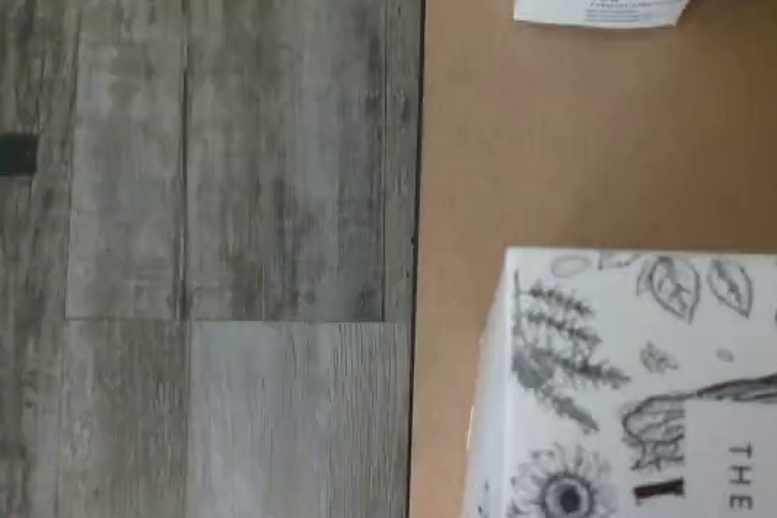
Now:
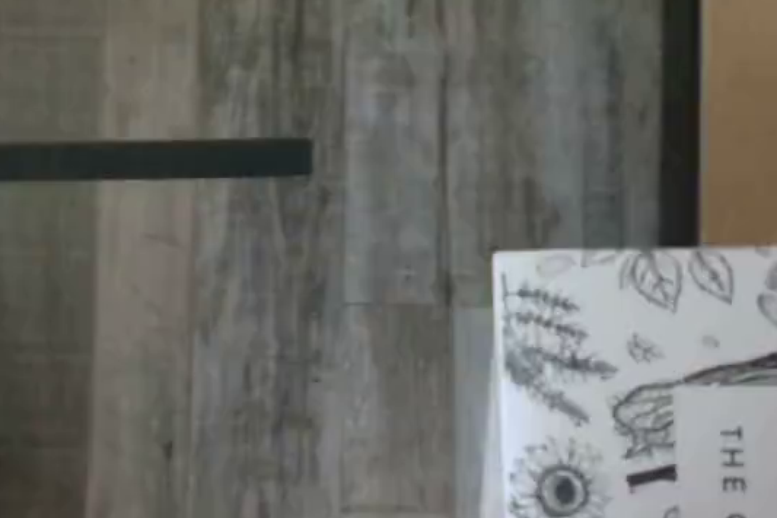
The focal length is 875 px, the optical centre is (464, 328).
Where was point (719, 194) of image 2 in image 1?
[436, 196]
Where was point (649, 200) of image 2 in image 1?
[412, 205]
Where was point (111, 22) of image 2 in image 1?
out of view
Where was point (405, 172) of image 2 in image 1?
[141, 172]
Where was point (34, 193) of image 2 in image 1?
out of view
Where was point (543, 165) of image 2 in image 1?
[295, 165]
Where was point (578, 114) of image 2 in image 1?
[335, 110]
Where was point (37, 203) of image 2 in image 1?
out of view
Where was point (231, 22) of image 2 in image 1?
out of view
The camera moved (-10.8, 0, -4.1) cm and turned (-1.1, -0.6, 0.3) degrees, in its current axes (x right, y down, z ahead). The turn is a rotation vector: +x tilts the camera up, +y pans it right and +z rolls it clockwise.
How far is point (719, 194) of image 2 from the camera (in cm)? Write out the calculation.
Match in image 1: (436, 196)
Lens distortion: small
With the camera's turn undone = (436, 196) rotated by (1.1, 0.6, -0.3) degrees = (444, 179)
Parallax in x = 444 - 719 = -275 px
Pixels from centre = 444 - 464 = -20 px
Depth = (focal length · move right - pixels from centre · move ahead) / parallax = (875 · (-10.8) - (-20) · (-4.1)) / (-275) = (-9450 - 82) / (-275) = -9532 / (-275) = 34.7 cm
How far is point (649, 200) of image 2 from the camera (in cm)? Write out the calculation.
Match in image 1: (412, 205)
Lens distortion: small
With the camera's turn undone = (412, 205) rotated by (1.1, 0.6, -0.3) degrees = (420, 188)
Parallax in x = 420 - 649 = -229 px
Pixels from centre = 420 - 464 = -44 px
Depth = (focal length · move right - pixels from centre · move ahead) / parallax = (875 · (-10.8) - (-44) · (-4.1)) / (-229) = (-9450 - 180.4) / (-229) = -9630.4 / (-229) = 42.1 cm
